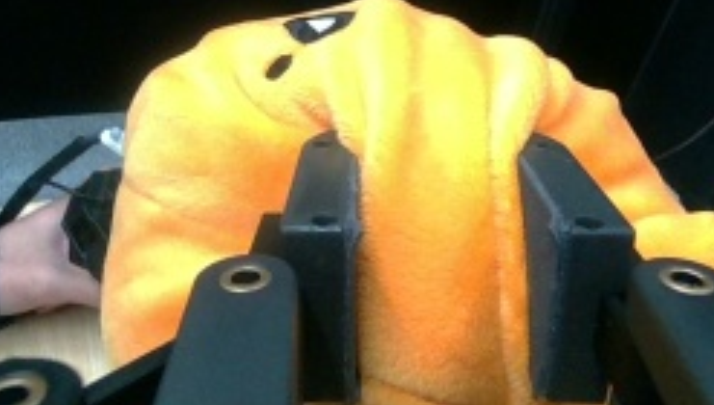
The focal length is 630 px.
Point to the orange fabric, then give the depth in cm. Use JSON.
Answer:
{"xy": [432, 241], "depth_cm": 9.3}

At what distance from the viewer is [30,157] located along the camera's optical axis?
146.8 cm

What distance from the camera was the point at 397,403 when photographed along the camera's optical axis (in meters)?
0.088

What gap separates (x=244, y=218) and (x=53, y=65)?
1.283 meters

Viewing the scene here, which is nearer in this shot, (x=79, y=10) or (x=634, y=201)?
(x=634, y=201)

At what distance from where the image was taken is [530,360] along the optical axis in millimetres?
90

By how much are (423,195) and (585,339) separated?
0.099ft

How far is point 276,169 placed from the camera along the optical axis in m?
0.114

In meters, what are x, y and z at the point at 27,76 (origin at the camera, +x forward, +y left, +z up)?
(1.222, 0.646, 0.247)

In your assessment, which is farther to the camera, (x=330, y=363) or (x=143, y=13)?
(x=143, y=13)

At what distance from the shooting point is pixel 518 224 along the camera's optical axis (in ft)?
0.311

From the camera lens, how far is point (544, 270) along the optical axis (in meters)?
0.084

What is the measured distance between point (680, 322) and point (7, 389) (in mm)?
65

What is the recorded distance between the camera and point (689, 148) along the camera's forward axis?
4.546ft

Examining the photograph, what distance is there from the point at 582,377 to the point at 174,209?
7.1 cm

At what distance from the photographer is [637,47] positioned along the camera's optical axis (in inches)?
53.08

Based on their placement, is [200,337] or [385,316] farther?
[385,316]

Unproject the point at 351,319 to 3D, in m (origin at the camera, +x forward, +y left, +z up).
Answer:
(0.083, 0.001, -0.015)
